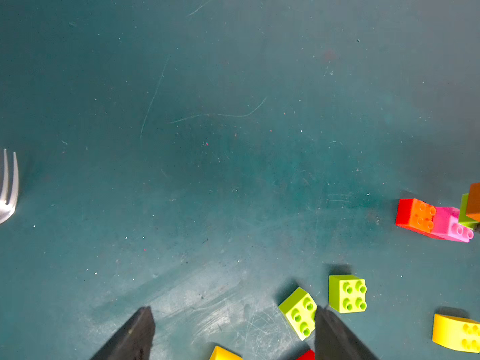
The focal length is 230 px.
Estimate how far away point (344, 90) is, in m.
0.27
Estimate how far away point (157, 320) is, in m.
0.21
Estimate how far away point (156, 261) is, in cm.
21.4
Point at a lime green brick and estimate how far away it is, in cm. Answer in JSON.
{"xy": [298, 307], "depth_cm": 22.7}
